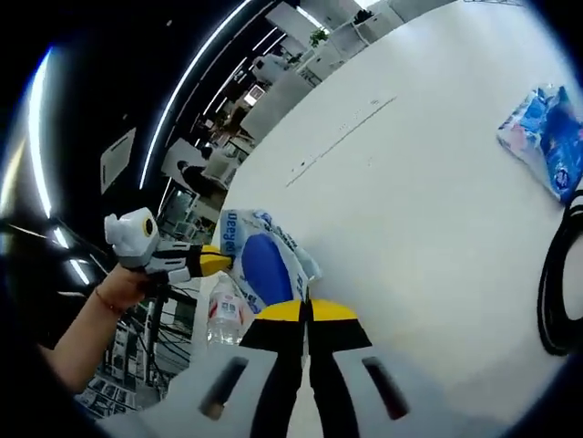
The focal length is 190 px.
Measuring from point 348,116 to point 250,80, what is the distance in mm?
3135

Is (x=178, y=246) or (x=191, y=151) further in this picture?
(x=191, y=151)

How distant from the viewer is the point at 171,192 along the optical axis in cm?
480.0

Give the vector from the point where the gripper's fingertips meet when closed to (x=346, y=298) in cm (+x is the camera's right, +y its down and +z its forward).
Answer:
(3.3, 2.9, 4.6)

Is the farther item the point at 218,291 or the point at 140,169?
the point at 140,169

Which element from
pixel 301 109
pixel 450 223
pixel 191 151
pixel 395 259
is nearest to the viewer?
pixel 450 223

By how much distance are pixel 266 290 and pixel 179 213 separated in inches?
225.10

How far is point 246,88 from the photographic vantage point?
104.59 inches

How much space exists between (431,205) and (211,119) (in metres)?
3.664

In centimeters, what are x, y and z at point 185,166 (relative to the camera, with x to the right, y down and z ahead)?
(-219.8, -87.6, 307.7)

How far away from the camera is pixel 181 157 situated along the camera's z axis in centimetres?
478.9

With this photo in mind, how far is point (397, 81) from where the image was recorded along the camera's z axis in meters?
0.286

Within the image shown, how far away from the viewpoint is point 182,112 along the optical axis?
167.32 inches

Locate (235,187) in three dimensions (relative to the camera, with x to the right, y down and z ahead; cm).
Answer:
(-30.0, -11.5, 83.1)

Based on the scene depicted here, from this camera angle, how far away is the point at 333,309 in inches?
3.64

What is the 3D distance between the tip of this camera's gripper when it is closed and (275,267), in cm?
5.2

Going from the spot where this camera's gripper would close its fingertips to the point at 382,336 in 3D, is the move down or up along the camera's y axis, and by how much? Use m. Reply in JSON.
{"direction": "down", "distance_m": 0.047}

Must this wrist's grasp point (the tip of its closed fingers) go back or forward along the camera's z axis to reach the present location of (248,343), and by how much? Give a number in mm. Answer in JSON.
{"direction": "back", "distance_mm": 66}

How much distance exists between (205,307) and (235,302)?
24.9 centimetres

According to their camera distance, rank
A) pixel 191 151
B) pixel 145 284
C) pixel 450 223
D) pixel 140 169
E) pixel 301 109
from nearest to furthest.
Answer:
pixel 450 223 → pixel 145 284 → pixel 301 109 → pixel 140 169 → pixel 191 151

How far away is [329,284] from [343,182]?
5.58 inches

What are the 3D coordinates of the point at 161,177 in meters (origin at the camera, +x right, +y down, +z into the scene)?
(-4.220, -1.068, 4.597)

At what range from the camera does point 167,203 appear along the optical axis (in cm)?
452.1

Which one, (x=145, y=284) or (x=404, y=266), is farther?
(x=145, y=284)

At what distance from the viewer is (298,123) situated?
60.4cm

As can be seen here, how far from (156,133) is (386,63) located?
4.980 metres

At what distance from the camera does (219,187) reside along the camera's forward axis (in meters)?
3.397
